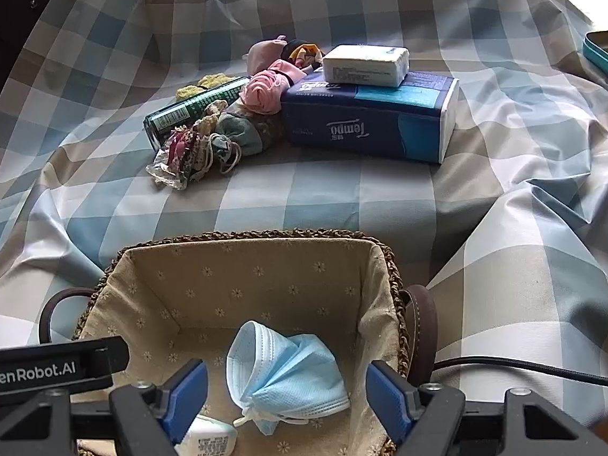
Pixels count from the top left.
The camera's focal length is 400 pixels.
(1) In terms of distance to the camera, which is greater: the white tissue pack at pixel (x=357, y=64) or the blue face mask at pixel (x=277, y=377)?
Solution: white tissue pack
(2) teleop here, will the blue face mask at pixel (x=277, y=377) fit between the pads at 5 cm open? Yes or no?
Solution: no
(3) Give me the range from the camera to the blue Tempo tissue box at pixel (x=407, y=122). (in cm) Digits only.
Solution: 33
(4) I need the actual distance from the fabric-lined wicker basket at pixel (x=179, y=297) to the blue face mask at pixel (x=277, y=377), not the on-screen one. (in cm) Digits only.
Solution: 14
